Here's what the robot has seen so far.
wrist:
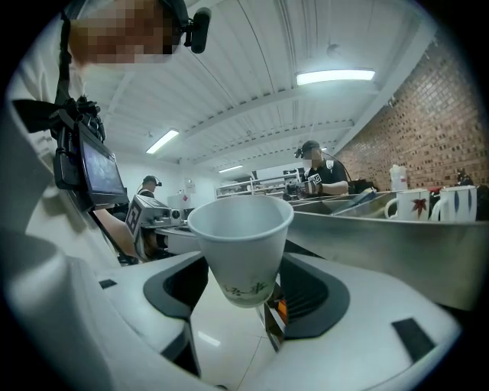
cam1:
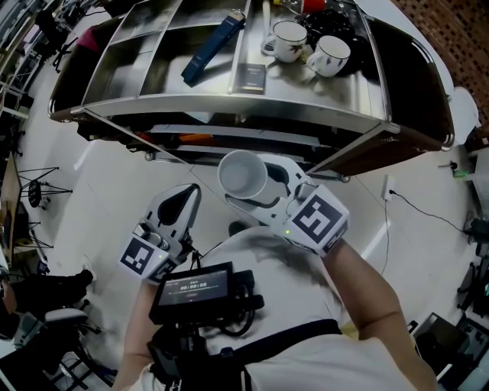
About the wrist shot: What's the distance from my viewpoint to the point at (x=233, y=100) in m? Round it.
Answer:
~1.6 m
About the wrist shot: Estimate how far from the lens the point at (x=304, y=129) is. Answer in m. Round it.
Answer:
~2.5 m
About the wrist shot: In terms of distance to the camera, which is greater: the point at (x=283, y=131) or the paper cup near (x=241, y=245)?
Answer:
The point at (x=283, y=131)
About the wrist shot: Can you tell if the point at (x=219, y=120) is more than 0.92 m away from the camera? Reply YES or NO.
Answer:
YES
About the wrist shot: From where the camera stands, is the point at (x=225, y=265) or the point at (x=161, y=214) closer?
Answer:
The point at (x=225, y=265)
